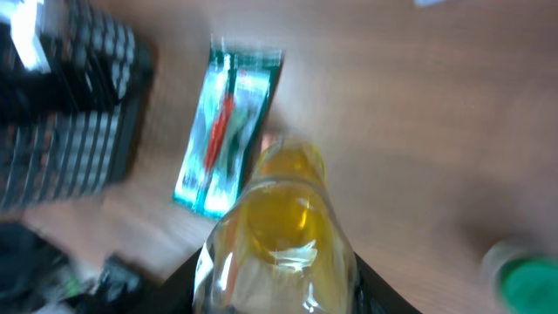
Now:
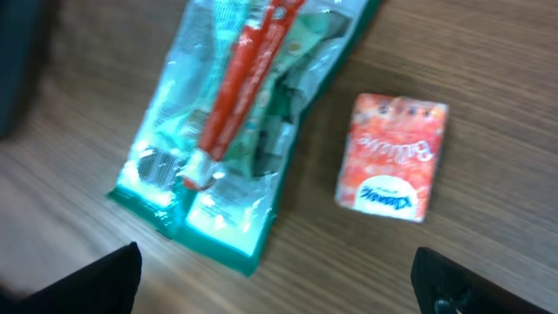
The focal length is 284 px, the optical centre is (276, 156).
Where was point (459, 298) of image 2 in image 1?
on the gripper
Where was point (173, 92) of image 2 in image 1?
[193, 145]
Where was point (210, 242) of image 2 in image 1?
[215, 212]
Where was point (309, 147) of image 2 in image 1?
[252, 162]
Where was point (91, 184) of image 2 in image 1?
[162, 196]
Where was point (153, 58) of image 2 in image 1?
[185, 132]
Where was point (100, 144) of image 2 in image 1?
[165, 176]
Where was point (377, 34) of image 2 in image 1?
[272, 109]
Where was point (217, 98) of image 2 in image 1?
[207, 146]
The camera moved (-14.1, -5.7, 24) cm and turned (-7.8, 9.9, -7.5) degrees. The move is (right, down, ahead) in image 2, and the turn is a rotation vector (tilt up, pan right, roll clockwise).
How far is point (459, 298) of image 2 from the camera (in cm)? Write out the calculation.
In image 1: it moves with the camera, so can't triangulate
Depth ~ 7.1 cm
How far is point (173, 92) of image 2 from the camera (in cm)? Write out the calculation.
In image 1: (193, 145)
Lens distortion: small
Corrected for the turn = (193, 145) rotated by (7.8, -9.9, 7.5) degrees = (139, 88)
Parallax in x = 139 - 173 = -34 px
Pixels from centre = 139 - 276 = -137 px
Depth = (focal length * move right - pixels from centre * move ahead) / parallax = (284 * (-14.1) - (-137) * 24) / (-34) = (-4004.4 - (-3288)) / (-34) = -716.4 / (-34) = 21.1 cm
